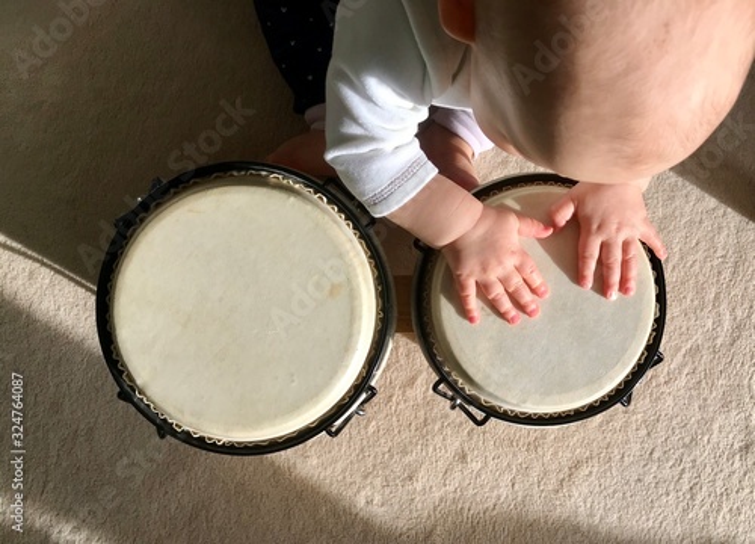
- Determine whether the drum rim located at 361,238 is narrower than 180 mm. (Y/N)
= N
- Length of the pair of bongo drums located at 323,313 (mm)? Digits only.
= 434
- How far is the drum rim located at 361,238 from where the picture was taken (mm)? Digits only.
= 857
- What's the spatial distance between the pair of bongo drums located at 323,313 and the drum rim located at 361,238 (mm)? Digits only.
= 67
